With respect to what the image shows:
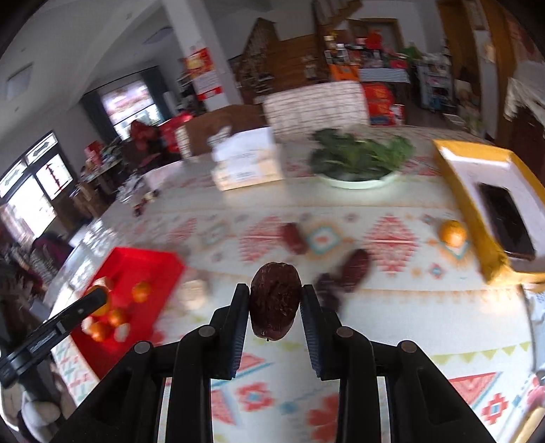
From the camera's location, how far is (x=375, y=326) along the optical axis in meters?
0.17

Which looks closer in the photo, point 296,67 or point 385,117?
point 385,117

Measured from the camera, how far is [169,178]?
0.71m

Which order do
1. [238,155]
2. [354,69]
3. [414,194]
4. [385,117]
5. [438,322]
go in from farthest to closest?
[354,69] > [385,117] > [238,155] > [414,194] > [438,322]

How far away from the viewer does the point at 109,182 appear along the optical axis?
346.8cm

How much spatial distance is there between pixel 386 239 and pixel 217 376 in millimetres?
255

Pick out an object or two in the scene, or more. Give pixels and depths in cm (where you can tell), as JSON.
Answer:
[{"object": "yellow tray", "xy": [463, 202]}, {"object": "loose orange", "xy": [452, 232], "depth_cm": 19.1}]

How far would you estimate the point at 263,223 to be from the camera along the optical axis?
35.0 centimetres

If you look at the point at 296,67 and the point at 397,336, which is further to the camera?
the point at 296,67

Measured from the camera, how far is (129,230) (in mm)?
515

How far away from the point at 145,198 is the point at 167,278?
18.00 inches

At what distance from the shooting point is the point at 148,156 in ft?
10.72

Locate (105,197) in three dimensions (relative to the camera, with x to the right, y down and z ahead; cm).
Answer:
(-341.0, -54.4, 345.2)

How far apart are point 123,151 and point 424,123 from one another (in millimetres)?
4595

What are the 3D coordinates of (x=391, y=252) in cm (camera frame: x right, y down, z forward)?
(14.4, 3.6, 23.3)

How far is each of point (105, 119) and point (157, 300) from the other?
631.4cm

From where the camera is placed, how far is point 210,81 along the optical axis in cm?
218.5

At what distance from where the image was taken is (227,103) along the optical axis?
7.752 ft
